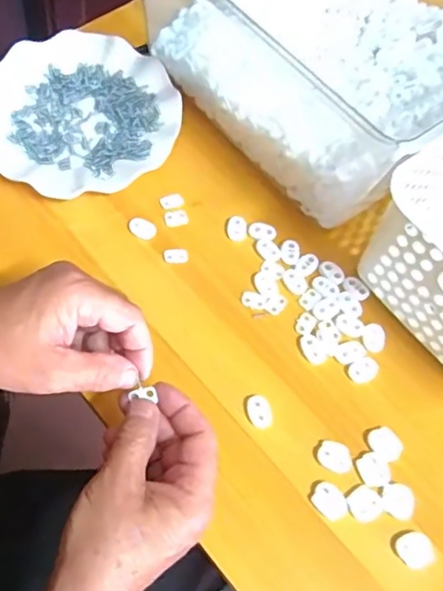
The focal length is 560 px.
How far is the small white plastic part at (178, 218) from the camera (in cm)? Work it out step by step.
Opposite edges: (164, 218), (188, 218)
Real span ≈ 2.1 cm
Span in pixels = 188 - 164 = 24 px
Distance from the camera = focal length * real span / span in pixels = 560 * 2.1 / 24 = 49.0 cm
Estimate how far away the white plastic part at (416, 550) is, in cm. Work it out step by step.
Opposite edges: (393, 550), (434, 550)
Real span ≈ 2.7 cm
Span in pixels = 434 - 393 = 41 px
Distance from the camera = focal length * real span / span in pixels = 560 * 2.7 / 41 = 36.9 cm
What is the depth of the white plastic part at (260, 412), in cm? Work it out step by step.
Opposite edges: (259, 394), (259, 429)
Real span ≈ 2.5 cm
Span in pixels = 429 - 394 = 35 px
Distance from the camera = focal length * real span / span in pixels = 560 * 2.5 / 35 = 40.0 cm
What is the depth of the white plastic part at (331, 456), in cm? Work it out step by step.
Opposite edges: (315, 456), (351, 457)
Real span ≈ 2.5 cm
Span in pixels = sqrt((351 - 315)^2 + (457 - 456)^2) = 36 px
Distance from the camera = focal length * real span / span in pixels = 560 * 2.5 / 36 = 38.9 cm
